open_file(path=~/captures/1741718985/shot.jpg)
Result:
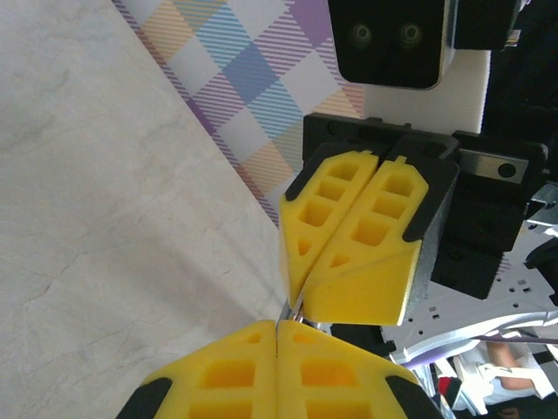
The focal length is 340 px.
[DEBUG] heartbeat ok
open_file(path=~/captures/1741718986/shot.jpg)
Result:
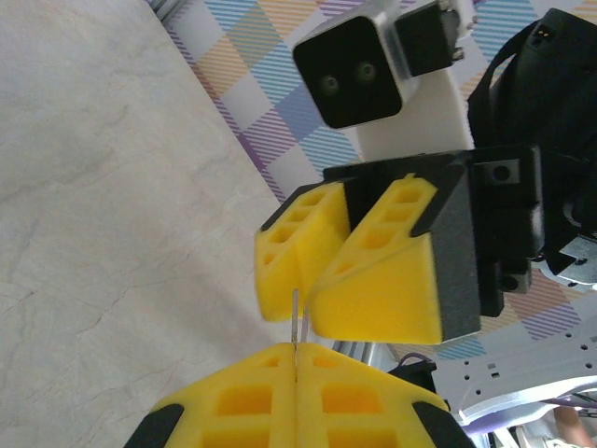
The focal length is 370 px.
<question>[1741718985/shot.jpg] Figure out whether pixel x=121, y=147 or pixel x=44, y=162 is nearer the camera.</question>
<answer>Looking at pixel x=44, y=162 and pixel x=121, y=147, the camera sits closer to pixel x=44, y=162.</answer>
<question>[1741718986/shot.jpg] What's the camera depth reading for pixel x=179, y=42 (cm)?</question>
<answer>The z-distance from the camera to pixel x=179, y=42 is 76.7 centimetres.</answer>
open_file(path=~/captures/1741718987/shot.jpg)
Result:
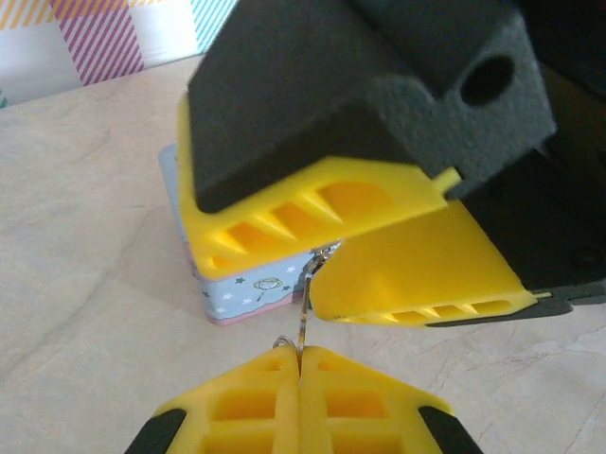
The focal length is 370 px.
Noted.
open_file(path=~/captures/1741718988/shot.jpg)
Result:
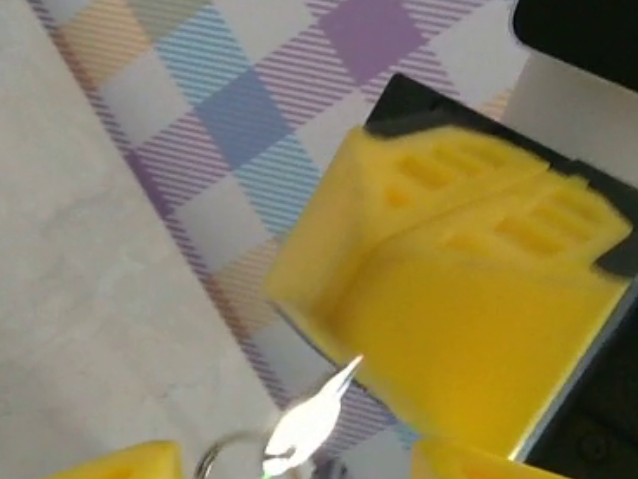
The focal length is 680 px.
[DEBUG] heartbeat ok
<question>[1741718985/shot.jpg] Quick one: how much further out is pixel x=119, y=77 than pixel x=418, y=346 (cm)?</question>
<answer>The additional distance from the camera to pixel x=119, y=77, beyond pixel x=418, y=346, is 12.1 centimetres.</answer>
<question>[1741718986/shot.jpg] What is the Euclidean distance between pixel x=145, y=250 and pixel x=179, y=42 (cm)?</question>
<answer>In the real scene, pixel x=145, y=250 and pixel x=179, y=42 are separated by 56.9 centimetres, point to point.</answer>
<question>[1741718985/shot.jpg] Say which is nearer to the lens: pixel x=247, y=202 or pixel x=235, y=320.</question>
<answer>Of pixel x=247, y=202 and pixel x=235, y=320, the one in front from the camera's view is pixel x=235, y=320.</answer>
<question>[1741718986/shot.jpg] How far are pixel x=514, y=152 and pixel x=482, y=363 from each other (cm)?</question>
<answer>From pixel x=514, y=152 to pixel x=482, y=363 it is 36.0 centimetres.</answer>
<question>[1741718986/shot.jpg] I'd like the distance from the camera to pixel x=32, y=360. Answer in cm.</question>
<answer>Relative to the camera, pixel x=32, y=360 sits at a depth of 25.2 centimetres.</answer>
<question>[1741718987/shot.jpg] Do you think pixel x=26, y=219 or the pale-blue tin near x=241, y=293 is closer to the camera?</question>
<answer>Of pixel x=26, y=219 and the pale-blue tin near x=241, y=293, the one in front from the camera's view is the pale-blue tin near x=241, y=293.</answer>
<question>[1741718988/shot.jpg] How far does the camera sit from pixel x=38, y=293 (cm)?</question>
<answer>Along the camera's viewing axis, pixel x=38, y=293 is 49.0 centimetres out.</answer>
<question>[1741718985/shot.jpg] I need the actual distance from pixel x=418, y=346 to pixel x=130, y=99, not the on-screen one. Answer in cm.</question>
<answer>The straight-line distance between pixel x=418, y=346 and pixel x=130, y=99 is 52.9 centimetres.</answer>
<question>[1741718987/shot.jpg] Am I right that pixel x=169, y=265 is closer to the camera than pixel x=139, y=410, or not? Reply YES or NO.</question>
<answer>NO</answer>
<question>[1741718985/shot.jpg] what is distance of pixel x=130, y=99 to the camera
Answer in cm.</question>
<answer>The range from the camera to pixel x=130, y=99 is 52.3 centimetres.</answer>
